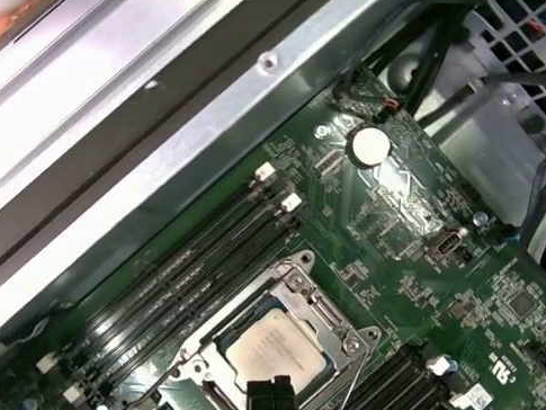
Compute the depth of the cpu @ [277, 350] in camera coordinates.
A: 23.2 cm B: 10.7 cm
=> A
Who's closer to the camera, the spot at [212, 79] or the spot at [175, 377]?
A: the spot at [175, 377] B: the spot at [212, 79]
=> B
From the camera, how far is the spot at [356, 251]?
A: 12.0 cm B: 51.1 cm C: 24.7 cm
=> C
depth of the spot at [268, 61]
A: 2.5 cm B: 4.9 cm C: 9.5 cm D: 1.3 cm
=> C
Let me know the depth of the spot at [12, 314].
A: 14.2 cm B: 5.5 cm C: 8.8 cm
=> C
